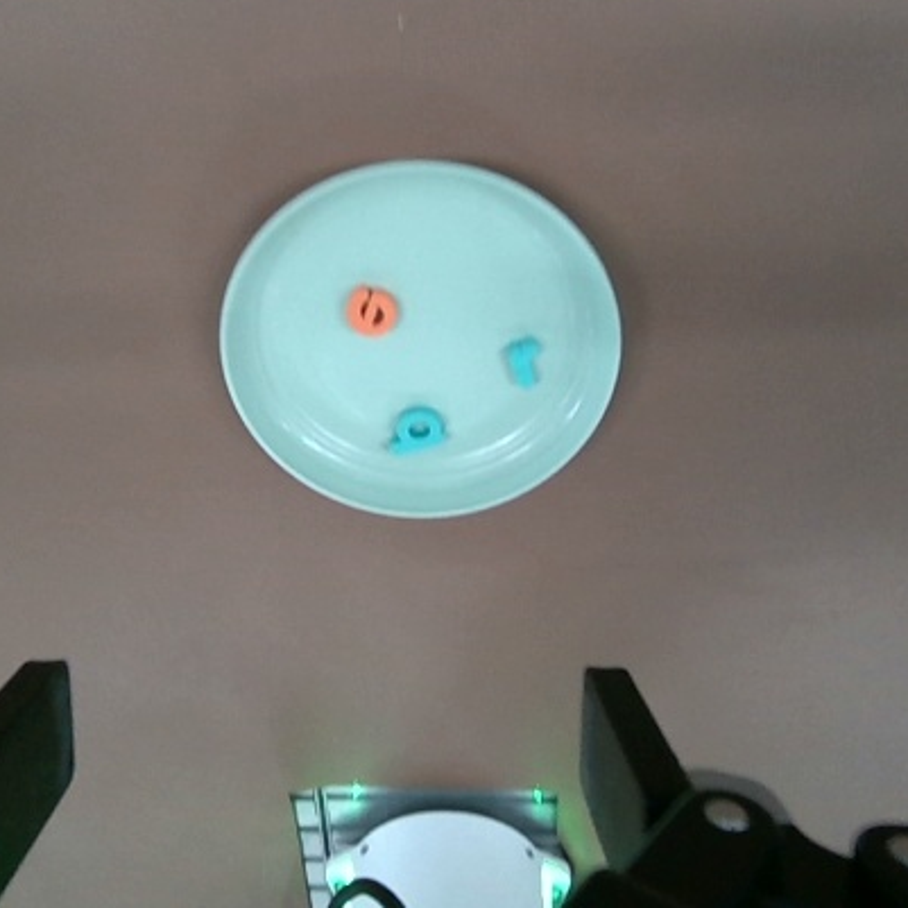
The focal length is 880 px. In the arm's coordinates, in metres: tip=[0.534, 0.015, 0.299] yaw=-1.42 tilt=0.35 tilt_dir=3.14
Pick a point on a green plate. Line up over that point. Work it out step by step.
Green plate: at (318, 252)
Spot straight below the gripper: (397, 220)
Offset right in the picture ≈ -0.040 m
Offset up in the picture ≈ -0.016 m
Picture right, in the arm's axes = (cos(yaw), sin(yaw)) = (cos(-1.42), sin(-1.42)) = (0.150, -0.989)
Picture up, in the arm's axes = (-sin(yaw), cos(yaw)) = (0.989, 0.150)
Move = offset right × picture right + offset up × picture up = -0.040 × (0.150, -0.989) + (-0.016) × (0.989, 0.150) = (-0.022, 0.037) m
Goal = tip + move = (0.534, 0.015) + (-0.022, 0.037) = (0.512, 0.052) m
Distance to move = √((-0.022)² + 0.037²) = 0.043 m
Lined up already (within 0.02 m)? 0.043 ≥ 0.02, so no
